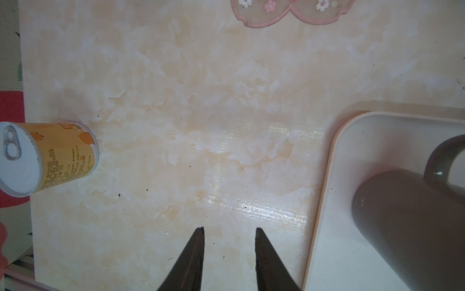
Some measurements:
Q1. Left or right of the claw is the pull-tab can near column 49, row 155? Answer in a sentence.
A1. In the photo, the pull-tab can near column 49, row 155 is found to the left of the gripper.

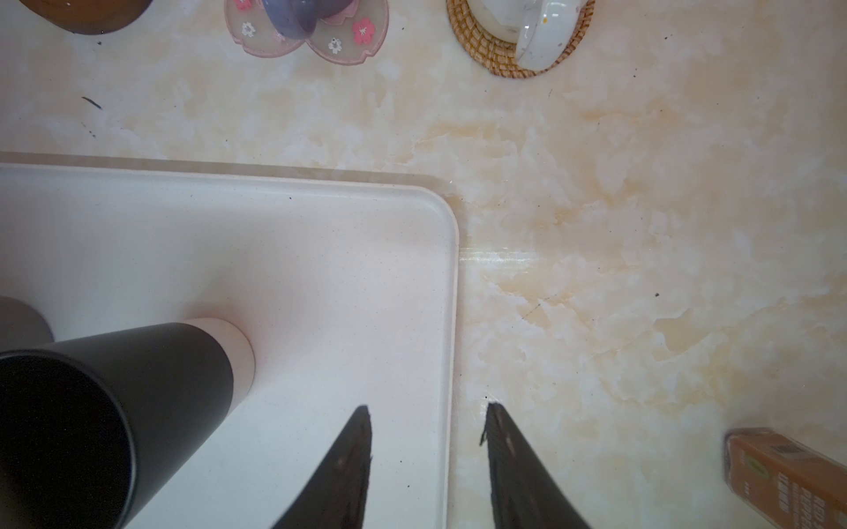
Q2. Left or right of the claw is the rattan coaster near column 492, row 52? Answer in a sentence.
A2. In the photo, the rattan coaster near column 492, row 52 is found to the right of the gripper.

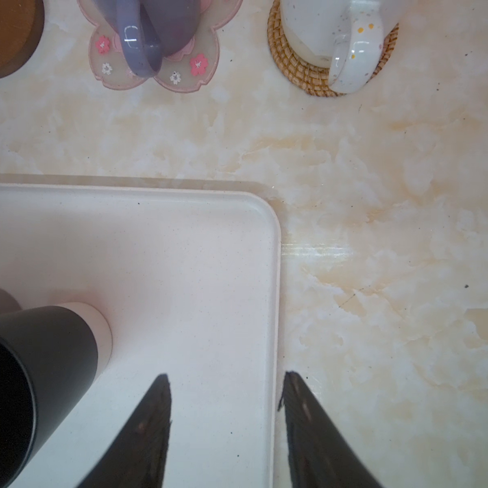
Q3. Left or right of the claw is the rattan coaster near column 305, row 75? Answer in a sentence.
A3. In the photo, the rattan coaster near column 305, row 75 is found to the right of the gripper.

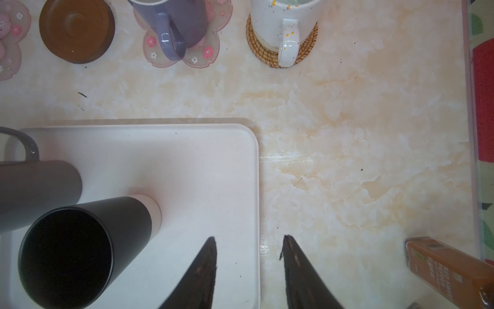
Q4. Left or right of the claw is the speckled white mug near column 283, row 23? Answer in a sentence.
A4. In the photo, the speckled white mug near column 283, row 23 is found to the right of the gripper.

